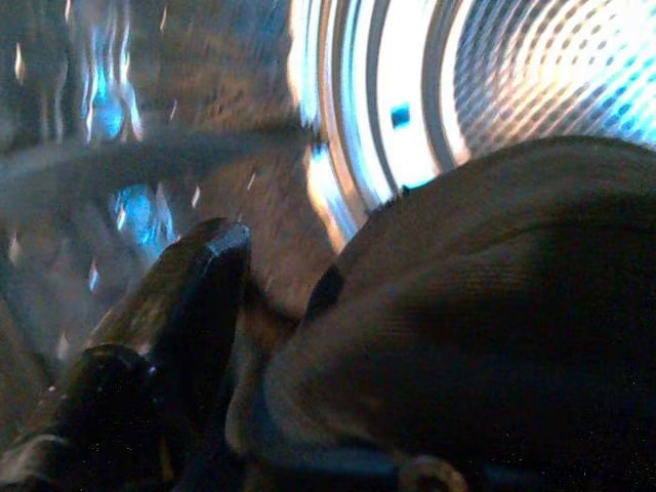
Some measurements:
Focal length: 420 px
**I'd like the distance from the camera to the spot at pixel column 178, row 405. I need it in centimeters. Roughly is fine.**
6 centimeters

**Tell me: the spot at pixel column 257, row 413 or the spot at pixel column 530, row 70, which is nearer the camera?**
The spot at pixel column 257, row 413

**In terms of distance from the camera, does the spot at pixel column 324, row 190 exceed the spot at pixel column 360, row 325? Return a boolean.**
True

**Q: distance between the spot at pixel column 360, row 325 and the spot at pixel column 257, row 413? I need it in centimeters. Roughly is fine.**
2 centimeters

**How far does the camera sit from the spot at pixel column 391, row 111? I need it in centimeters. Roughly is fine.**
46 centimeters

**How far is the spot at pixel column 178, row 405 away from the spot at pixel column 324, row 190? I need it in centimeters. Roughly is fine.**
42 centimeters

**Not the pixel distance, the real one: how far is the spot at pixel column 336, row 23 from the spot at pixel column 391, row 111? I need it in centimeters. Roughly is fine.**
11 centimeters

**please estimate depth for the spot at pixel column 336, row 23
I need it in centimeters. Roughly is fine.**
42 centimeters

